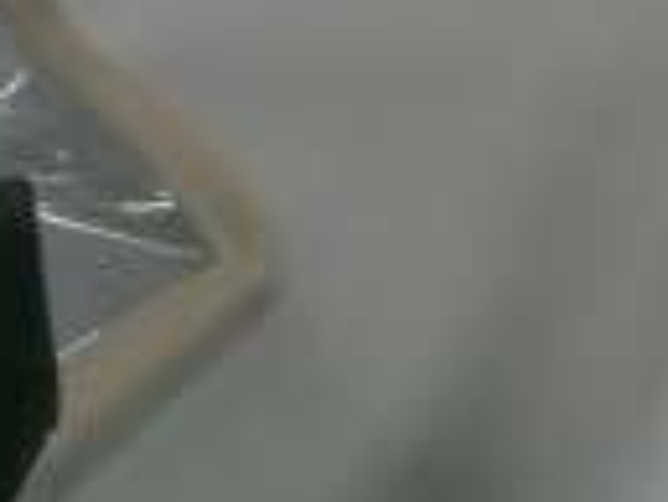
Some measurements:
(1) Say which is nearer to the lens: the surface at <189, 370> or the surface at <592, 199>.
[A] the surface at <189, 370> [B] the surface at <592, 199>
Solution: A
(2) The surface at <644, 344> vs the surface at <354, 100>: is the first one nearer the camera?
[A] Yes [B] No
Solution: A
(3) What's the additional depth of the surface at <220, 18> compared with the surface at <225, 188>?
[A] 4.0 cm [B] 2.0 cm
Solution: A
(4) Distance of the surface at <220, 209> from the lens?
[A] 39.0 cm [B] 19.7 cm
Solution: B
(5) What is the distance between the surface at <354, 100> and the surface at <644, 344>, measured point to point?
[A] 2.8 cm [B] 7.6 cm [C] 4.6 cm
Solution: B
